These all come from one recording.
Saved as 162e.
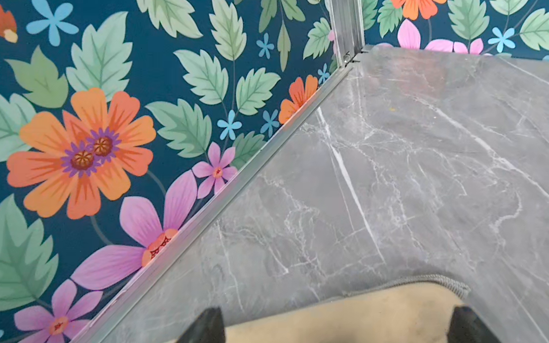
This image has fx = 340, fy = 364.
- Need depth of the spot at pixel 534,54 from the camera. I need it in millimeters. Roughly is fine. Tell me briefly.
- It's 367 mm away.
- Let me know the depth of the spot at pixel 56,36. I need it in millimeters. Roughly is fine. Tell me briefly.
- Close to 267 mm.
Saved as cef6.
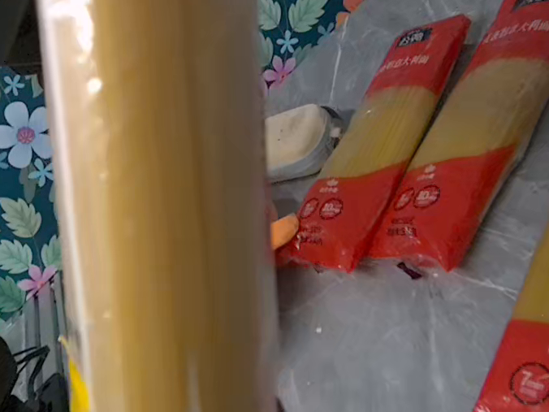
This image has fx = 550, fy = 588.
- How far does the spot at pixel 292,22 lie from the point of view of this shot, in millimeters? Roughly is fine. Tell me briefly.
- It's roughly 836 mm from the lens.
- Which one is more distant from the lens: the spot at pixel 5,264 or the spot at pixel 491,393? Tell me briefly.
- That would be the spot at pixel 5,264.
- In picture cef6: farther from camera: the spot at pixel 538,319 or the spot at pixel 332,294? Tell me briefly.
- The farther one is the spot at pixel 332,294.
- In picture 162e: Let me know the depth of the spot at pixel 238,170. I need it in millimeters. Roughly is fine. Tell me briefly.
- Depth: 429 mm.
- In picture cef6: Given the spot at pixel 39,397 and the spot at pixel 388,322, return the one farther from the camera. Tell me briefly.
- It would be the spot at pixel 39,397.
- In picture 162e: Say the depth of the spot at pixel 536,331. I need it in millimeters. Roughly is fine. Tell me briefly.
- It's about 173 mm away.
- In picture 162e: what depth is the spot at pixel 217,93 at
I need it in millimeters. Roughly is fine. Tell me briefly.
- Roughly 382 mm.
